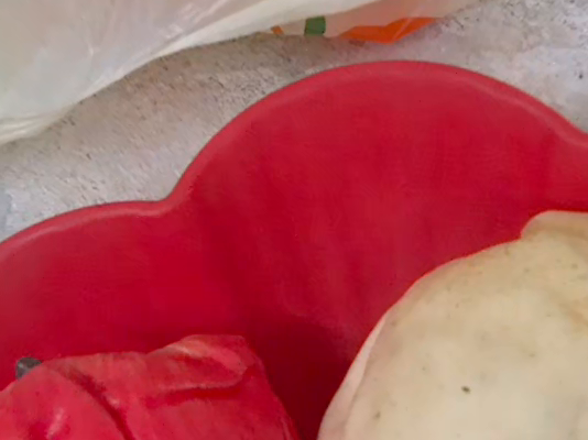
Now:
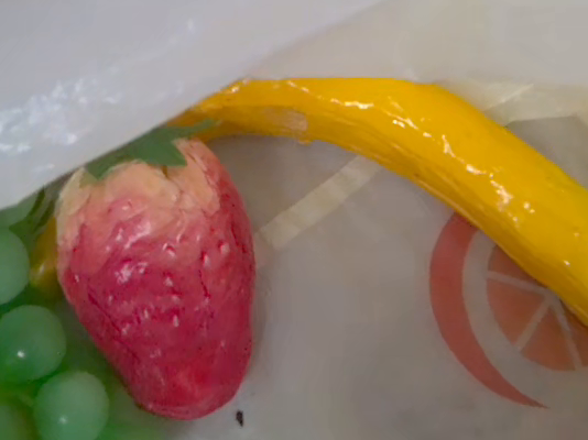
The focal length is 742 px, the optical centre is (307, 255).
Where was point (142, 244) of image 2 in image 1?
out of view
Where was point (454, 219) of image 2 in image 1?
out of view
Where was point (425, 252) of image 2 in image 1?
out of view
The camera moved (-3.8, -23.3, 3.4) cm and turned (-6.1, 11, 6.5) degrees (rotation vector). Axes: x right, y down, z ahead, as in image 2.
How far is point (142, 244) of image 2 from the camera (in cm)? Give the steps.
Match in image 1: out of view, so can't triangulate
Estimated depth ≈ 17.5 cm
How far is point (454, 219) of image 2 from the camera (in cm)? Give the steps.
Match in image 1: out of view, so can't triangulate
Estimated depth ≈ 23.4 cm
